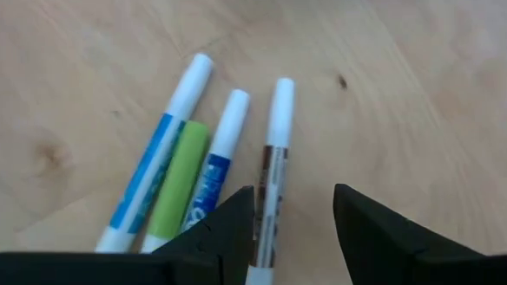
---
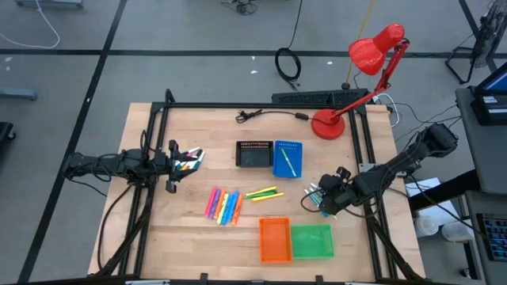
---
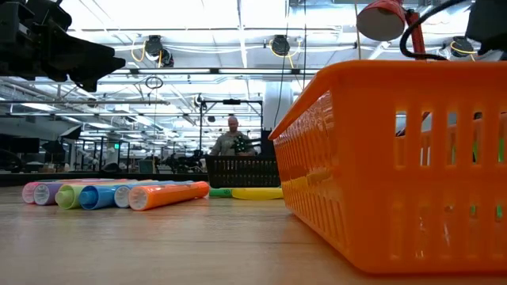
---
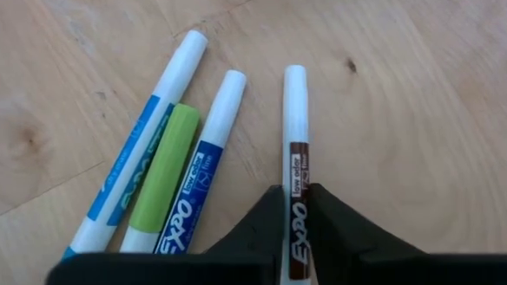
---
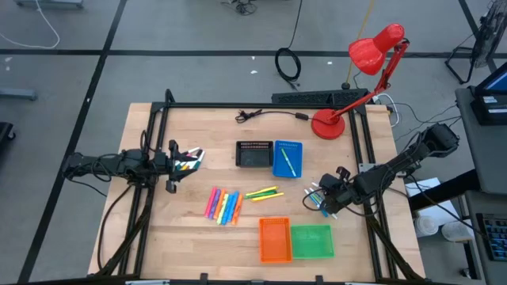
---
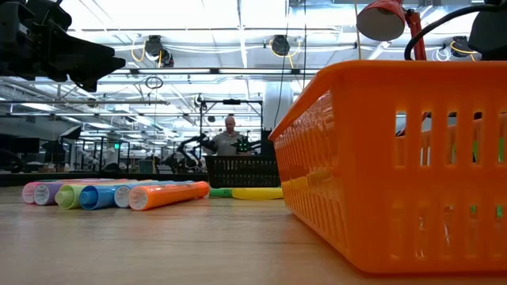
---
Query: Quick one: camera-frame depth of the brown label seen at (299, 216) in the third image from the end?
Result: 9.4 centimetres
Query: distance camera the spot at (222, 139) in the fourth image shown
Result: 9.9 centimetres
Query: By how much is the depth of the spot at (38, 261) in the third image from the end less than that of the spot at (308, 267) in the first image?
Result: 2.2 centimetres
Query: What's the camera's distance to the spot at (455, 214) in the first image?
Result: 12.6 centimetres
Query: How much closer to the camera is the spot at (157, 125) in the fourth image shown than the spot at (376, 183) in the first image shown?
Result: 2.7 centimetres
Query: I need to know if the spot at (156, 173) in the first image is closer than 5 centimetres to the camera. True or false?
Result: False
